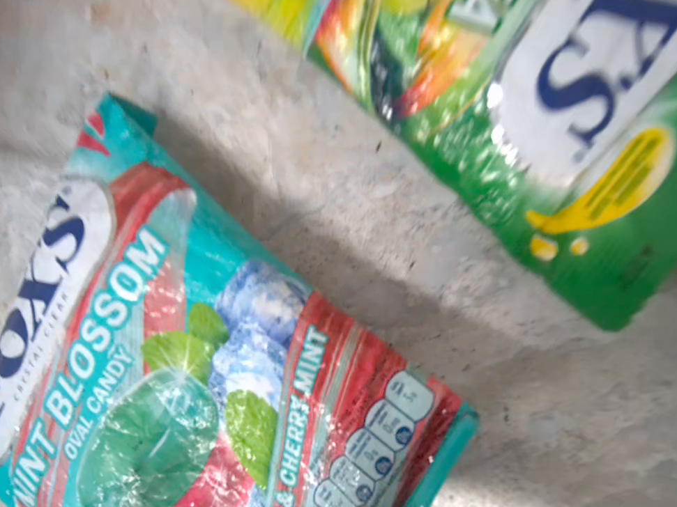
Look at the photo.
How far does the camera sit from the teal snack at (196, 390)? Give it in meters. Maybe 0.129 m.
Quick one: depth of the worktop at (601, 498)? Give it in meters. Somewhere near 0.120 m.
please estimate depth for the point at (662, 140)
Give it in meters. It's about 0.104 m away.
Depth estimate for the point at (149, 379), please. Give it in meters. It's about 0.134 m away.
Give me the direct distance from the worktop at (601, 498) to the teal snack at (196, 390). Give it in meters. I get 0.118 m.
Work out how far the point at (147, 344) is from the camera's viewpoint. Give it in meters. Approximately 0.134 m.
At what distance from the camera does the point at (364, 499) appear? Give it in meters. Close to 0.110 m.
